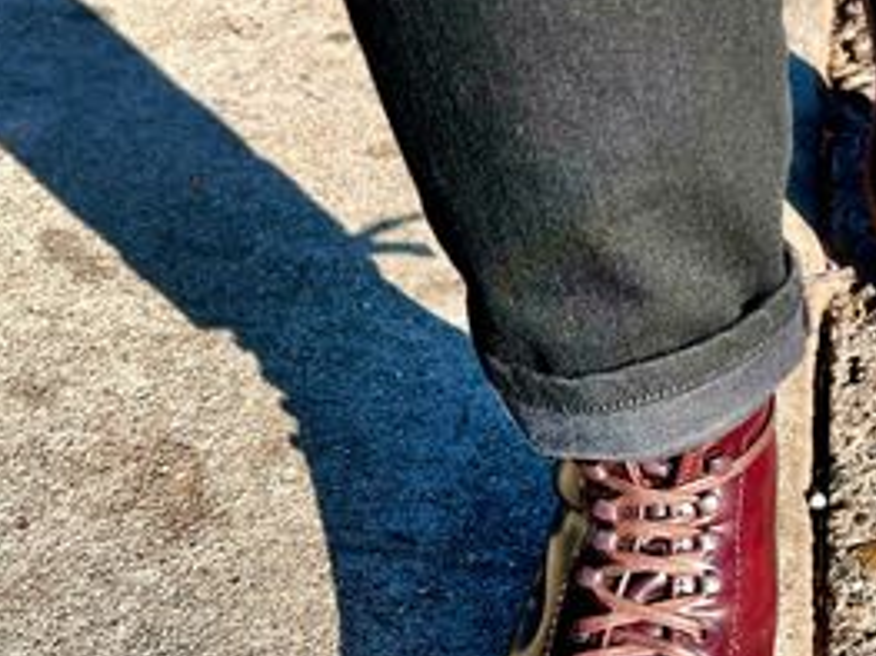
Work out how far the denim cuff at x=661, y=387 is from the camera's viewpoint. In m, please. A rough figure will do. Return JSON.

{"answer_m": 1.6}

